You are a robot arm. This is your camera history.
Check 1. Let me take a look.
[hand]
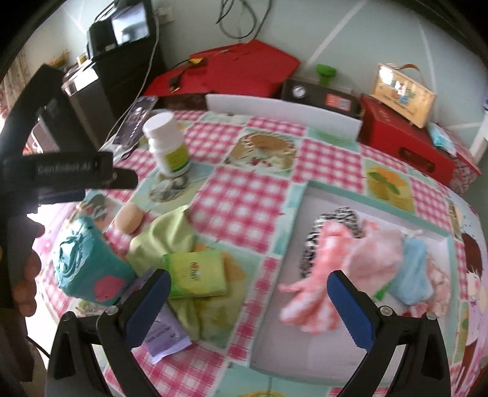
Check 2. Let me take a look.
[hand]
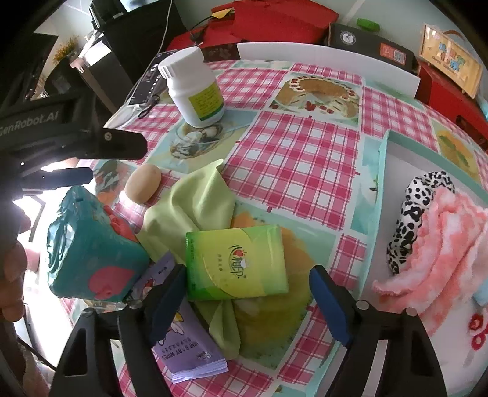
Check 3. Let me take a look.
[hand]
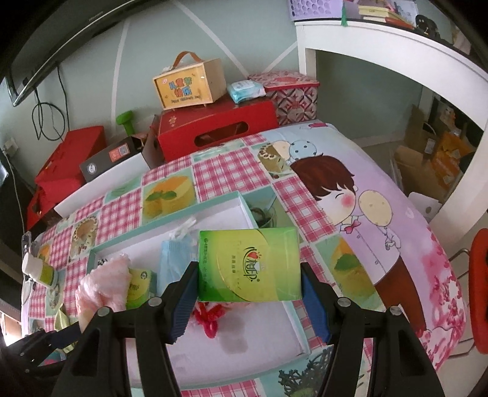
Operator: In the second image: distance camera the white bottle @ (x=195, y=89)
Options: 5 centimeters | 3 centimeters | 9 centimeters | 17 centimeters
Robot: 17 centimeters
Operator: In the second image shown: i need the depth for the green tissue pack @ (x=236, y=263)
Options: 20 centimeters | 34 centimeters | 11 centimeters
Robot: 11 centimeters
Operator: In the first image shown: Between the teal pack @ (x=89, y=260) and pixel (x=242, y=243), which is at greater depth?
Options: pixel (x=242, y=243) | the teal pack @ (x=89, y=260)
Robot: pixel (x=242, y=243)
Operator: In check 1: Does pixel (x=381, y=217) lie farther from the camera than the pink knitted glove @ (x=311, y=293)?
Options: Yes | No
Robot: Yes
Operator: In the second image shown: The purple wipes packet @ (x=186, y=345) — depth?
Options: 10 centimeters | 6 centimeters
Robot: 10 centimeters
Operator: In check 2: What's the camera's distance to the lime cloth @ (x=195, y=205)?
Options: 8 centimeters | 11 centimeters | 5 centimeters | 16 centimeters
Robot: 16 centimeters
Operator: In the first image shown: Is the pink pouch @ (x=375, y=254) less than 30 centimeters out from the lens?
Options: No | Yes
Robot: Yes
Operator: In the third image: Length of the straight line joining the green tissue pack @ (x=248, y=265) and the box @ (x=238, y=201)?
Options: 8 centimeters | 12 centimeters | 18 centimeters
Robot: 18 centimeters
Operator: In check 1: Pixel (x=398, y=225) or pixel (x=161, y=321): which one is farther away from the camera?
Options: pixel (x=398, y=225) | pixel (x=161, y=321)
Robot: pixel (x=398, y=225)
